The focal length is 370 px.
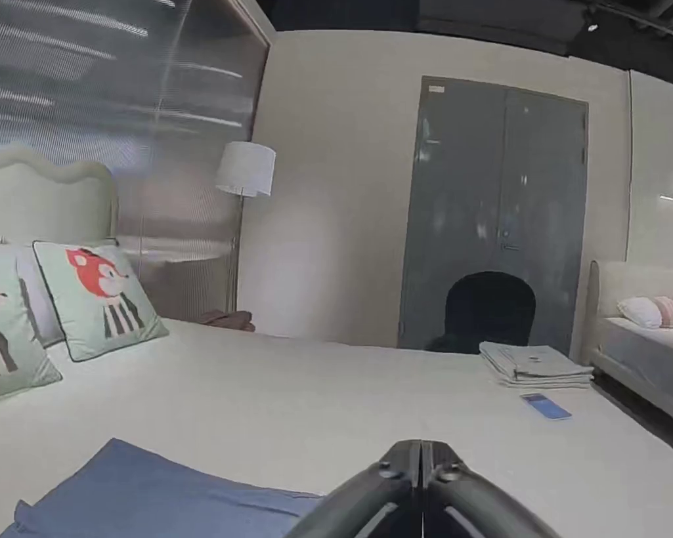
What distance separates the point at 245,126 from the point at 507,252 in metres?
2.373

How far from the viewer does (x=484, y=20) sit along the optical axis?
94.48 inches

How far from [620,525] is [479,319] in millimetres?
1577

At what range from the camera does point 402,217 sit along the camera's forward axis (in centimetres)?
283.5

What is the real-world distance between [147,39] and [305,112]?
154.6 cm

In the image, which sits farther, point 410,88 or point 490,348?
point 410,88

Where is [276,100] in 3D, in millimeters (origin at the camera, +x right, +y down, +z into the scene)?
(-567, -1425, 3023)

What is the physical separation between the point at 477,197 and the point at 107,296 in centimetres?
252.6

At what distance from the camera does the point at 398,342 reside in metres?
2.892

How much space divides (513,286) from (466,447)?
1457 millimetres

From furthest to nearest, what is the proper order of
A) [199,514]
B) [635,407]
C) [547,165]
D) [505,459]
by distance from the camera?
[547,165] → [635,407] → [505,459] → [199,514]

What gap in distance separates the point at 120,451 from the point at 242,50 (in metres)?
2.943

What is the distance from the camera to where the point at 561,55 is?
8.121ft

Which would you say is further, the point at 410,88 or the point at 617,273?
the point at 410,88

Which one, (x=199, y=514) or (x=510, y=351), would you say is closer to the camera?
(x=199, y=514)

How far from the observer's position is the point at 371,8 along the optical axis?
2.836 meters

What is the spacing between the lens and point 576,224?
2.548m

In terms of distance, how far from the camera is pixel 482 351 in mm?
1211

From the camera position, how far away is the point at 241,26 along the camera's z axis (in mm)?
2520

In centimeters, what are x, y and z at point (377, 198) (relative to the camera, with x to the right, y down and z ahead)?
(31.0, -55.0, 286.8)

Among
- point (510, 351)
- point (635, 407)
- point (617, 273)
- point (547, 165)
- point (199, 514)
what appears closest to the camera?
point (199, 514)

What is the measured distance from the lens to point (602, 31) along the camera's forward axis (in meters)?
2.404

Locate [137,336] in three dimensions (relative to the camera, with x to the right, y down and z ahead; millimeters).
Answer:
(-662, 208, 1126)
